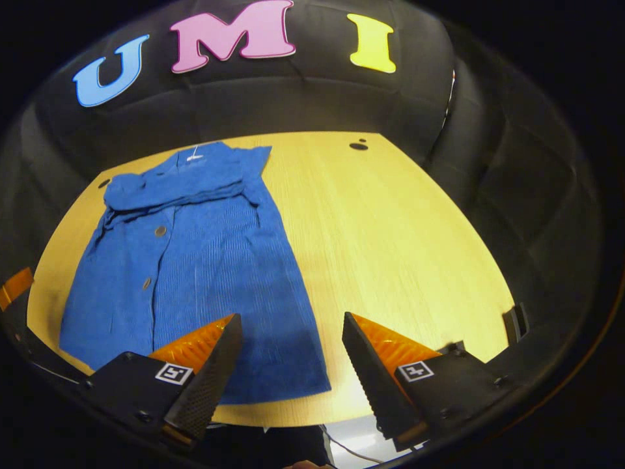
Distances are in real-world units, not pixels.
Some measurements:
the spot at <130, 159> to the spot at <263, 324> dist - 85.1cm.
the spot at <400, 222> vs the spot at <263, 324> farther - The spot at <400, 222>.
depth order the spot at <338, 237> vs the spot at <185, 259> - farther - The spot at <338, 237>.
